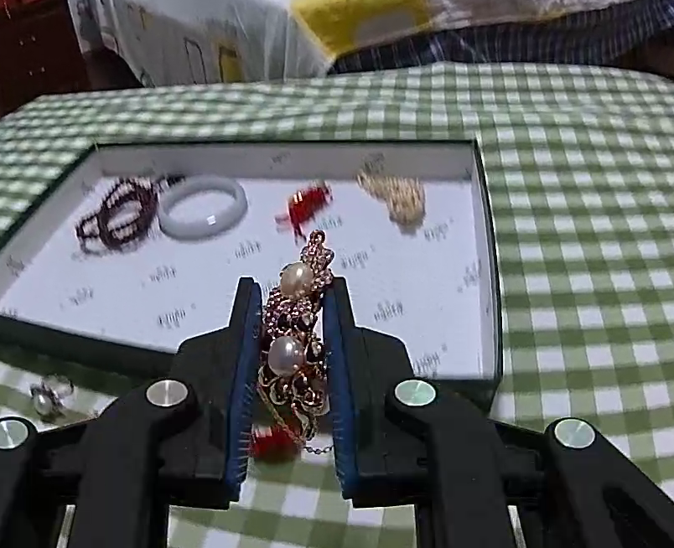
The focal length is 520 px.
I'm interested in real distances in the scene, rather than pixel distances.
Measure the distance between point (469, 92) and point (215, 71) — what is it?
1.729 ft

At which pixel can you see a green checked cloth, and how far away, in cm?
[671,255], 29.9 cm

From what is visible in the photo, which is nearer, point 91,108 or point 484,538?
point 484,538

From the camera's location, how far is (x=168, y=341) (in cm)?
29.1

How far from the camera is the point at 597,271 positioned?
0.986ft

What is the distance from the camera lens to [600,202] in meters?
0.351

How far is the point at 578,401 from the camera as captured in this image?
0.780 ft

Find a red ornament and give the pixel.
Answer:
(272,444)

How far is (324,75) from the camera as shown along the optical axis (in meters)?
0.619

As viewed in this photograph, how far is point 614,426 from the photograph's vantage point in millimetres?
223

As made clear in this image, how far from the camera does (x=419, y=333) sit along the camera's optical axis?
28.3 cm

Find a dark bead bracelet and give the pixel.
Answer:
(117, 214)

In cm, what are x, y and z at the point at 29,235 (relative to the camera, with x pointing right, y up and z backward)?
(-23.5, 2.0, -34.8)

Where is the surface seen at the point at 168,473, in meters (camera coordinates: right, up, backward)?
(-0.023, -0.029, -0.067)

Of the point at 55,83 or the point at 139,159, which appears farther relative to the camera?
the point at 55,83

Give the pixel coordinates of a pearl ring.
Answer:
(50, 394)

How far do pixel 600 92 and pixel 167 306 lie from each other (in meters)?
0.507

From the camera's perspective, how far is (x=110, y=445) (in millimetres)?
65

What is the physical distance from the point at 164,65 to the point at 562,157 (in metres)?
1.081

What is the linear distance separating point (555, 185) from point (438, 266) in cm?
13.2

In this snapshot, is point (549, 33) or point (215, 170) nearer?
point (215, 170)

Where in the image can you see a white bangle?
(203, 209)
